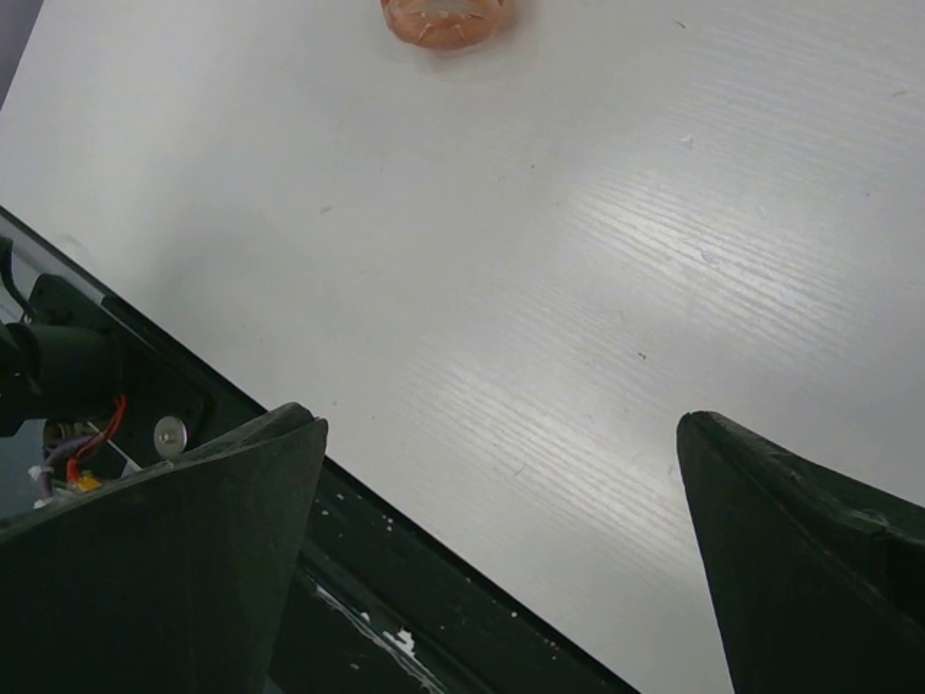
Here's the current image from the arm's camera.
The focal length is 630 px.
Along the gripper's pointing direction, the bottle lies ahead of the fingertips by 26.6 centimeters.
